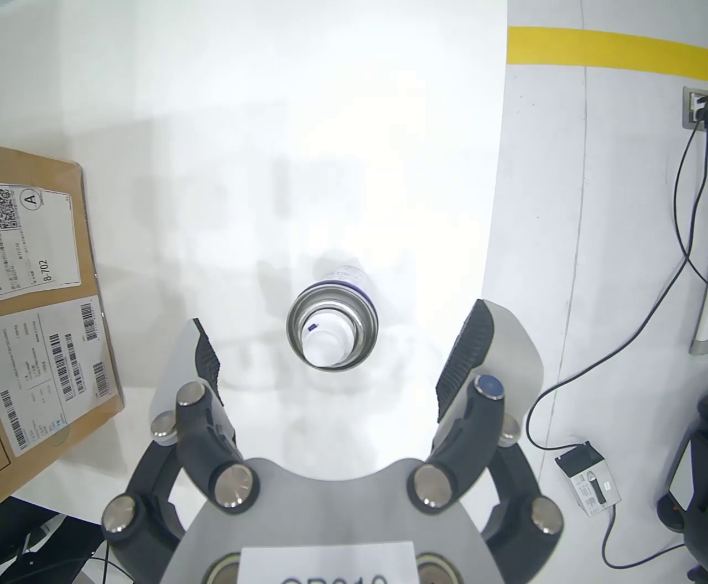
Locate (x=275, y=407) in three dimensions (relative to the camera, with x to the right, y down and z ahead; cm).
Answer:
(-6.4, 11.1, 25.1)

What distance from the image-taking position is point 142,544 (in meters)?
0.062

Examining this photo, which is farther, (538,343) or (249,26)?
(538,343)

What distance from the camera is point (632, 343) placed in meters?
0.764

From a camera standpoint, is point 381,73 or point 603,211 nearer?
point 381,73

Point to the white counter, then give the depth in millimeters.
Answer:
[287, 121], 191 millimeters

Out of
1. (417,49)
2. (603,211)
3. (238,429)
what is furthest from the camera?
(603,211)

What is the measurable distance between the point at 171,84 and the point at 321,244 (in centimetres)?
16.6

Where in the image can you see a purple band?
(365, 291)

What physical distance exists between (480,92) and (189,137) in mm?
217

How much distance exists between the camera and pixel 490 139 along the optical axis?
18.2cm

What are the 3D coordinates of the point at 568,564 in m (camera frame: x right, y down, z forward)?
(0.905, 1.091, 0.923)

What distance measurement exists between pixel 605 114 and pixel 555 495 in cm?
125.6

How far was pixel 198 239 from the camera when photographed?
219mm

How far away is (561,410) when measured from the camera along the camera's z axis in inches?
32.02

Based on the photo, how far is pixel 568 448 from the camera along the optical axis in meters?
0.831

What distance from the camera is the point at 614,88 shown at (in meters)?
0.675

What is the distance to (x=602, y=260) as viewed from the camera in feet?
2.460

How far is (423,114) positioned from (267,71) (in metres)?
0.116
